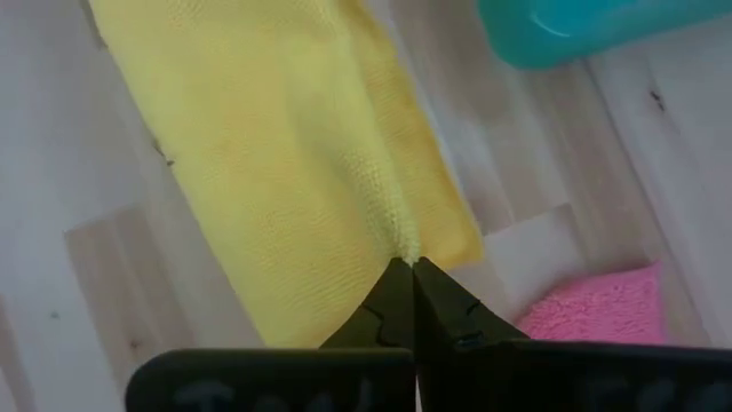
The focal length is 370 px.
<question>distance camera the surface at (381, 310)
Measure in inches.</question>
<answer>2.8 in</answer>
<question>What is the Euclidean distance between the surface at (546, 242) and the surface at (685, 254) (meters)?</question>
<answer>0.066 m</answer>
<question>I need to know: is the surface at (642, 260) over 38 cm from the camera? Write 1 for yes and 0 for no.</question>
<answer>0</answer>
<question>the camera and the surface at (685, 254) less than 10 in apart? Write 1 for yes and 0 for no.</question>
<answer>1</answer>
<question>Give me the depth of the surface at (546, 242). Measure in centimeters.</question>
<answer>16.9 cm</answer>
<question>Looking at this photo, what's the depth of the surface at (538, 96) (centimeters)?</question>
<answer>17.2 cm</answer>
